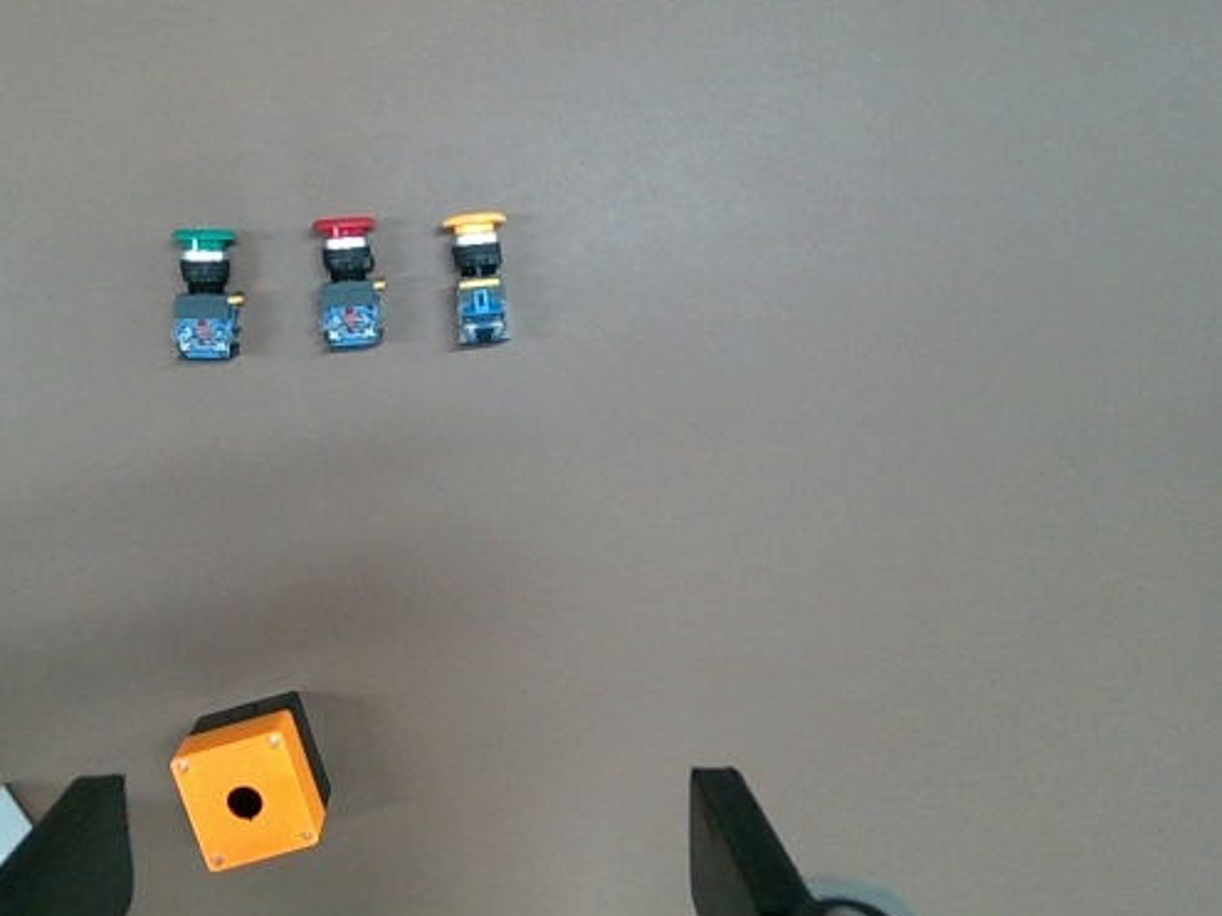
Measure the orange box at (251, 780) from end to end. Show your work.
True size ≈ 9.6 cm
Endpoints: (231, 708), (273, 856)
Size in pixels = √((273 − 231)² + (856 − 708)²) = 154 px
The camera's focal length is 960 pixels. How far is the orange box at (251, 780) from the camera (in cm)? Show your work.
Distance = focal length × true size / size in pixels = 960 × 9.6 / 154 = 59.8 cm
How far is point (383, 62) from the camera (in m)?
0.579
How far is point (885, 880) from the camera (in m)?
0.659
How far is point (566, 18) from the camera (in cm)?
57.5
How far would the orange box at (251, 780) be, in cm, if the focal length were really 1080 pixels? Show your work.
Distance = focal length × true size / size in pixels = 1080 × 9.6 / 154 = 67.3 cm
